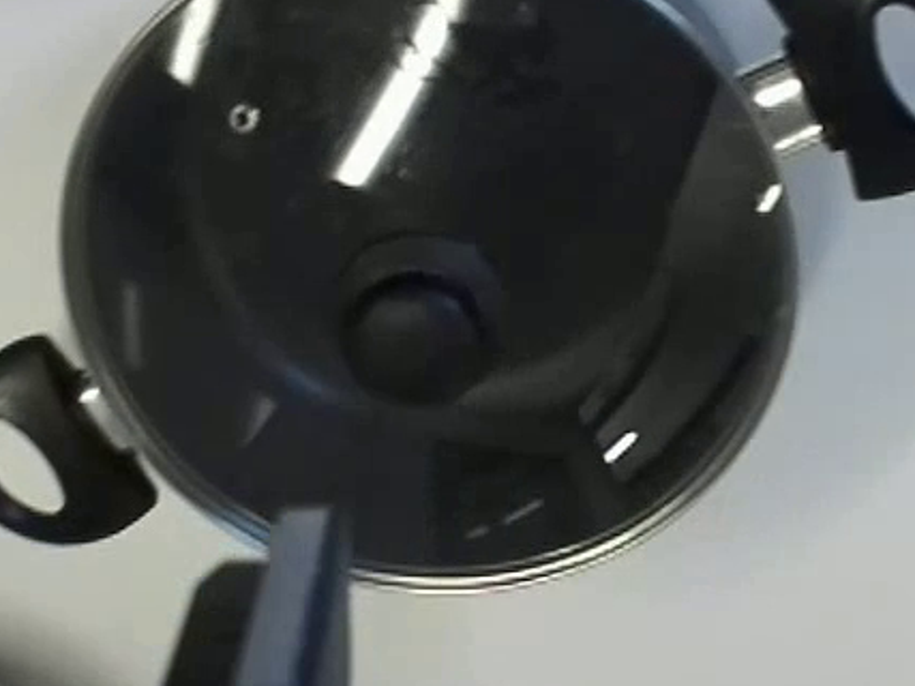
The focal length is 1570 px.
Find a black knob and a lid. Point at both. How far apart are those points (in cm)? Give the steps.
Black knob: at (414, 352), depth ≈ 49.2 cm
Lid: at (433, 234), depth ≈ 51.4 cm
Offset across the image ≈ 3.9 cm
Depth offset = 51.4 - 49.2 = 2.2 cm
Total distance = √(offset across the image² + depth offset²) = √(3.9² + 2.2²) = 4.5 cm
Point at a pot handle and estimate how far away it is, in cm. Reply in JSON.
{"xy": [22, 391], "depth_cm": 57.1}
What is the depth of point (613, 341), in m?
0.548
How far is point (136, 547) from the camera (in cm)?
73.1
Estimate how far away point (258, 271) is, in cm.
53.3
